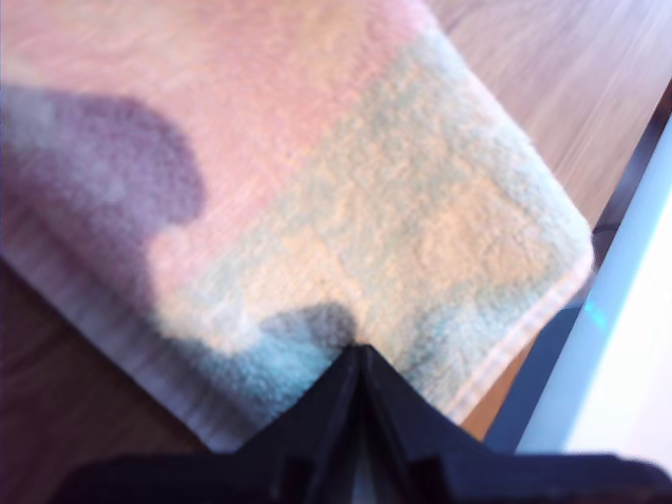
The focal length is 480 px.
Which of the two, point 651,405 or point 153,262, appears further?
point 651,405

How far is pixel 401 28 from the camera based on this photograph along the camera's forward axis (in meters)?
0.15

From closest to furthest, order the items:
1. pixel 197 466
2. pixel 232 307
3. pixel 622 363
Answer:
pixel 197 466, pixel 232 307, pixel 622 363

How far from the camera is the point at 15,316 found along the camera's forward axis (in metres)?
0.11

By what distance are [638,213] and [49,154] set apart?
0.741 ft

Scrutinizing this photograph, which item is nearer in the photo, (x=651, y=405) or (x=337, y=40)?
(x=337, y=40)

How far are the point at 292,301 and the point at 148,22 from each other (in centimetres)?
8.2

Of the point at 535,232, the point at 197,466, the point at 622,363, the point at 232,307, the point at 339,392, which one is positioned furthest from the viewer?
the point at 622,363

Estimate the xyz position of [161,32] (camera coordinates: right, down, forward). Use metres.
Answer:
(-0.046, -0.058, 0.128)

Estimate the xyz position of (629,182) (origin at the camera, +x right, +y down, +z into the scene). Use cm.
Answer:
(12.7, -3.0, 20.7)

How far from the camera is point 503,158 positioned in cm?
15.3

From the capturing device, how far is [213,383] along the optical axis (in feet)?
0.39

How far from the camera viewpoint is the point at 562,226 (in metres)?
0.15

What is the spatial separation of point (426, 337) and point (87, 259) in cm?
9.1

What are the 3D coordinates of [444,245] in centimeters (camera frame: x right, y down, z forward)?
(3.3, -0.2, 14.5)

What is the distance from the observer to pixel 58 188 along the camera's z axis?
114 millimetres

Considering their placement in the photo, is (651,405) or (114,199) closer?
(114,199)

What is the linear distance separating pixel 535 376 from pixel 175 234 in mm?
136

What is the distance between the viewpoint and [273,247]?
130 mm

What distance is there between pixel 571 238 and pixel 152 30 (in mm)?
138

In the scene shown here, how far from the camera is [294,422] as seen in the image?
9.0 cm

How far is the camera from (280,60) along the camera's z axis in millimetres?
139

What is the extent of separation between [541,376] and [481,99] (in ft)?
0.34
